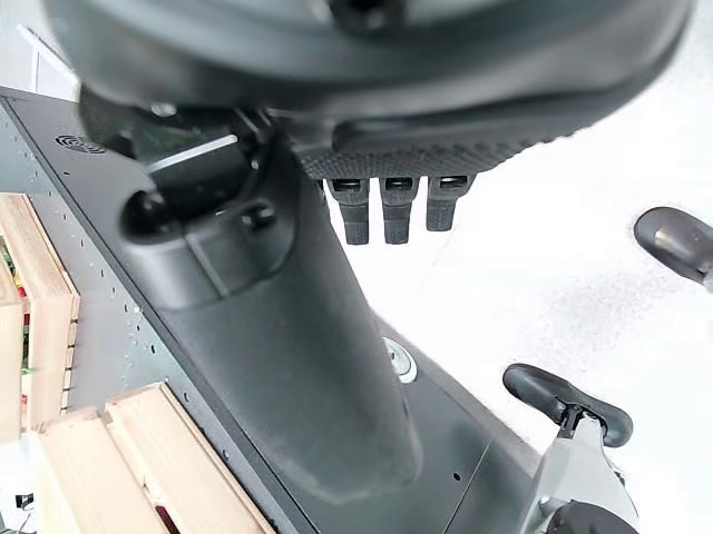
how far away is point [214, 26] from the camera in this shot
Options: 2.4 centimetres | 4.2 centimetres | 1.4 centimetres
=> 4.2 centimetres
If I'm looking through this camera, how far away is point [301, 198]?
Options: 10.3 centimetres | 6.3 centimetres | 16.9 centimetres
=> 6.3 centimetres
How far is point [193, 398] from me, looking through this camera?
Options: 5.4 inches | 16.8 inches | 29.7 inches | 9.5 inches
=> 16.8 inches
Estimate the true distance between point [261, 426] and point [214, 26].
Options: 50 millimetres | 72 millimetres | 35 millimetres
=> 72 millimetres
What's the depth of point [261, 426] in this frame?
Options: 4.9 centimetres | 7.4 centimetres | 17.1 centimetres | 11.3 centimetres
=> 7.4 centimetres
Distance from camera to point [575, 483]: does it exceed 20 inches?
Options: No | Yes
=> No
